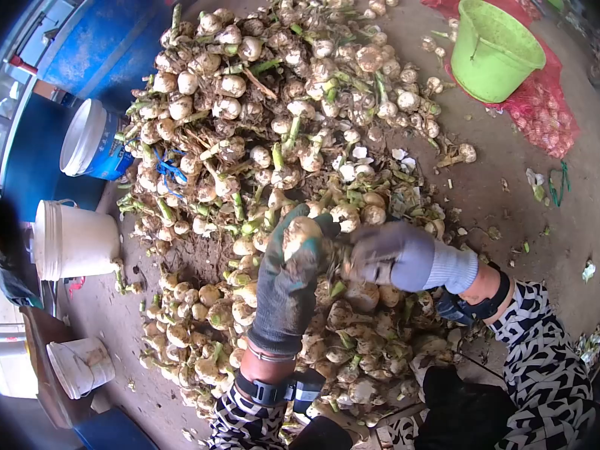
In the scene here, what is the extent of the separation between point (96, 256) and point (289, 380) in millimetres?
890

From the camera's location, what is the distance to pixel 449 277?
0.677 ft

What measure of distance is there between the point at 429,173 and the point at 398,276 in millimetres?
398

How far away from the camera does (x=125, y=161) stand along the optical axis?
66.1 centimetres

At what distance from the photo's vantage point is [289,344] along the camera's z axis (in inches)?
9.81

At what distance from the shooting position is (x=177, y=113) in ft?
1.250

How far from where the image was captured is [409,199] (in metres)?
0.481

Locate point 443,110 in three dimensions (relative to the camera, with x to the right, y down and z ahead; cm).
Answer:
(40.1, -32.0, 49.8)

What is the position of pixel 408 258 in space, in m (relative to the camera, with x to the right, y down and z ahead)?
(0.110, 0.034, 0.216)

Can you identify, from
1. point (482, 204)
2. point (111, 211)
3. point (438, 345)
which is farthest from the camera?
point (111, 211)

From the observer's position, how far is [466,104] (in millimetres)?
470

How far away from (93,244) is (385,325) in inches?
39.10

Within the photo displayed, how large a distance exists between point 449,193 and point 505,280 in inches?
13.32

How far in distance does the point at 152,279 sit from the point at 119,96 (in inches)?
28.19

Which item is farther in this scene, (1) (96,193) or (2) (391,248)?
(1) (96,193)

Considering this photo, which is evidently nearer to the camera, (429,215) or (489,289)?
(489,289)

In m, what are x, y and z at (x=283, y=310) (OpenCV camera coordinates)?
(-0.017, 0.086, 0.223)

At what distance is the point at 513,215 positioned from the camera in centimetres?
43.5

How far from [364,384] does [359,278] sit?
323mm

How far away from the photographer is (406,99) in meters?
0.437

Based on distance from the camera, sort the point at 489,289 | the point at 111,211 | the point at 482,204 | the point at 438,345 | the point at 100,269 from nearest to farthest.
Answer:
the point at 489,289, the point at 438,345, the point at 482,204, the point at 100,269, the point at 111,211

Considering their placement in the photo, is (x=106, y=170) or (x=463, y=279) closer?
(x=463, y=279)

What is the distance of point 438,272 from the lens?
207mm
